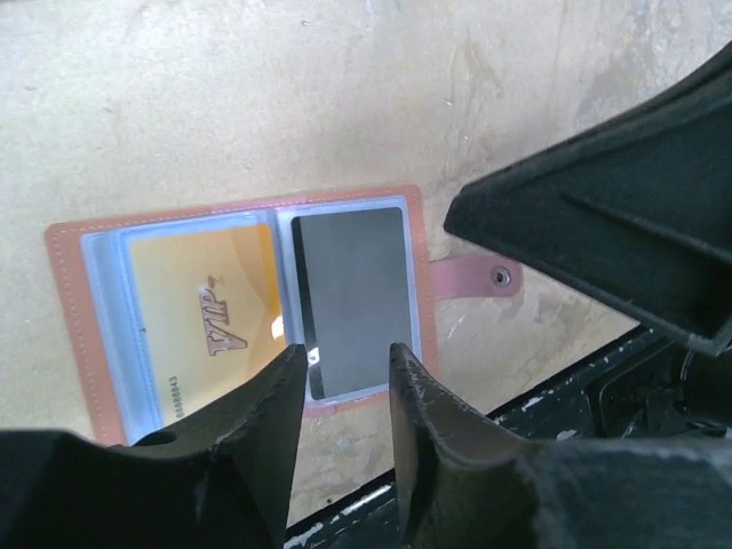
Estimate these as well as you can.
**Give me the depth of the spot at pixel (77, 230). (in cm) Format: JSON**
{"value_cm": 16.9}

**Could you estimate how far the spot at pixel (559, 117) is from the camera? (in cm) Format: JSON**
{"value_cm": 25.8}

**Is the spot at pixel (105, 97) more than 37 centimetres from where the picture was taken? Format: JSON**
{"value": false}

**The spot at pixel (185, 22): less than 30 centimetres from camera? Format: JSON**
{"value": true}

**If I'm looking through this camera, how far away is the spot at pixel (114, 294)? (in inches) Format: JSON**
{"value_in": 6.6}

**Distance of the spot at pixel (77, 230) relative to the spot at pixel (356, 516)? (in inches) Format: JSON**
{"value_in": 7.5}

